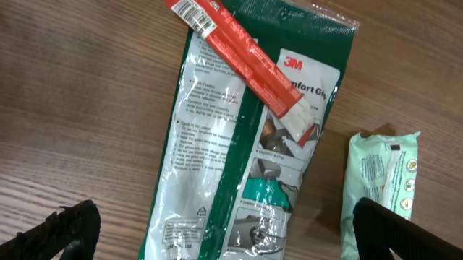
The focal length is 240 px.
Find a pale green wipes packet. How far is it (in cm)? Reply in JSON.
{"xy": [383, 155], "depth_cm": 20.6}
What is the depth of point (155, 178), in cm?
20.1
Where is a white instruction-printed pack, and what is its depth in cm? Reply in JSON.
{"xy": [235, 162], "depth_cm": 19.9}
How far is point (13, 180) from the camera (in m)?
0.18
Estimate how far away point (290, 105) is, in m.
0.18
